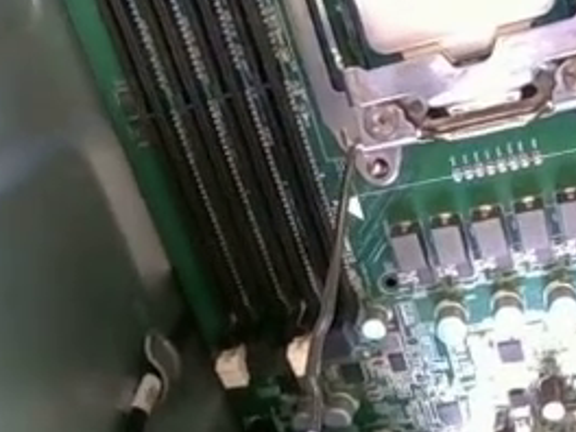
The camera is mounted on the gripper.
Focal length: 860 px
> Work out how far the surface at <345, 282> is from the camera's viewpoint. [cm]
The z-distance from the camera to the surface at <345, 282> is 22.7 cm.
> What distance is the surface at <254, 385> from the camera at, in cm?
The surface at <254, 385> has a depth from the camera of 25.3 cm.
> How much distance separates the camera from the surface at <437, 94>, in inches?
The surface at <437, 94> appears at a camera distance of 7.7 in.
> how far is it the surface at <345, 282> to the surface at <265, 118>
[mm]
The surface at <345, 282> and the surface at <265, 118> are 48 mm apart.
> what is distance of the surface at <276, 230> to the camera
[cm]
The camera sees the surface at <276, 230> at a depth of 22.6 cm.
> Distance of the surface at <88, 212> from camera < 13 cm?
No
